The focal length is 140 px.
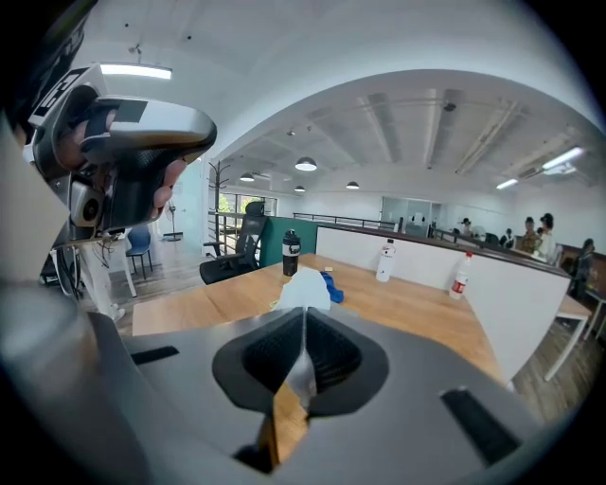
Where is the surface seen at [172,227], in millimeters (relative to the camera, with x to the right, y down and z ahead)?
(-4238, -410, 3645)

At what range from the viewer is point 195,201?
259.6 cm

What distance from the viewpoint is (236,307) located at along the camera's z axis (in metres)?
0.405

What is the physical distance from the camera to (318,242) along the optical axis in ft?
3.284

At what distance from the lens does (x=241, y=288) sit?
1.689 feet

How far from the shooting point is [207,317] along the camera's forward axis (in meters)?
0.337

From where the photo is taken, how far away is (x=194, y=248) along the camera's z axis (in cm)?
283.6

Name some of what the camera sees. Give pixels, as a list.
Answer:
- wad [306,288]

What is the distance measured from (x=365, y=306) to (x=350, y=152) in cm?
505.0

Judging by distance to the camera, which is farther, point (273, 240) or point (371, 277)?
point (273, 240)

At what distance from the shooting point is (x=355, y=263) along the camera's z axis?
2.777 feet

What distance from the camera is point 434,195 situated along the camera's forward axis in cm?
380.5

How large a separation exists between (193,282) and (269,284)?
1903 millimetres

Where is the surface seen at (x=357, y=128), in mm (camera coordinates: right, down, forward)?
(1329, -2800, 2903)

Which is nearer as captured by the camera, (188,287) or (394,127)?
(188,287)

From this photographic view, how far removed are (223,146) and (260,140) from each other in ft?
6.798

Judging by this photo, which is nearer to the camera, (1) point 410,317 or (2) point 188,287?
(1) point 410,317

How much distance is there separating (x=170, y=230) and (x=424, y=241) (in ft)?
19.240
